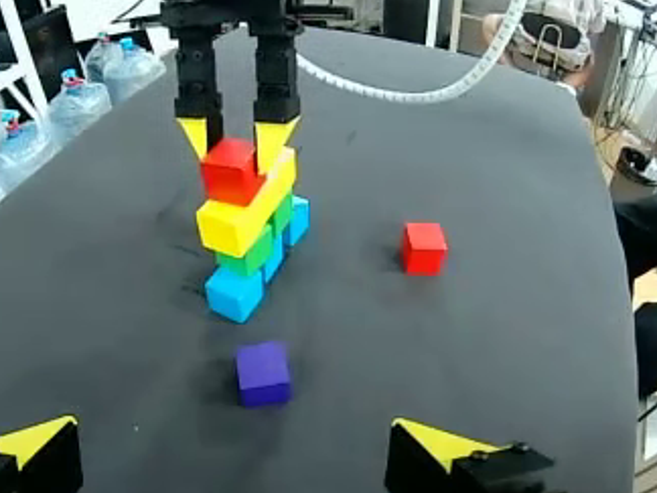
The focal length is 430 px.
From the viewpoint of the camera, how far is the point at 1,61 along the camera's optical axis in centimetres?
130.8

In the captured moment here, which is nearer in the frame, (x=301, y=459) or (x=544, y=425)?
(x=301, y=459)

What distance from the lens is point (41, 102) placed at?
1381 mm

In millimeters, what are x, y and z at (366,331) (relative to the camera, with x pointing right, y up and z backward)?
(29, -62, -310)

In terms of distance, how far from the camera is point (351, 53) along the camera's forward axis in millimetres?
709

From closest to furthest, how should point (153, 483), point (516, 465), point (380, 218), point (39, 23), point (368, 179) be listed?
1. point (516, 465)
2. point (153, 483)
3. point (380, 218)
4. point (368, 179)
5. point (39, 23)

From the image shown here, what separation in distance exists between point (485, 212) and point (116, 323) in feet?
1.179

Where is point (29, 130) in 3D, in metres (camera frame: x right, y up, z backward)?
(-1.028, 0.435, -1.200)

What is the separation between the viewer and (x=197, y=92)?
23.8cm

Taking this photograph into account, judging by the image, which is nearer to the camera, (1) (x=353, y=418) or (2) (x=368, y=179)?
(1) (x=353, y=418)

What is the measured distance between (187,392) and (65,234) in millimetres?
220

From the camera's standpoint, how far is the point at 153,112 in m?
0.534

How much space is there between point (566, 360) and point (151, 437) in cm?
31.6

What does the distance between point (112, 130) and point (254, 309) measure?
14.00 inches

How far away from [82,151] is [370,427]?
1.511 ft

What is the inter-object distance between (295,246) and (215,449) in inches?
7.23

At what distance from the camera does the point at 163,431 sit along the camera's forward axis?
241mm

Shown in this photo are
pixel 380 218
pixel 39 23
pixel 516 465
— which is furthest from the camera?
pixel 39 23

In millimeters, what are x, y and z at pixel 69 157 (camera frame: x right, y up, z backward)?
(-317, 118, -455)

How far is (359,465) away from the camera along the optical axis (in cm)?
23.9

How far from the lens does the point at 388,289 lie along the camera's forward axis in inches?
13.37

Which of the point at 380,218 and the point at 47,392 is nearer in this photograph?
the point at 47,392

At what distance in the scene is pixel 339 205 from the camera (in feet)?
1.334
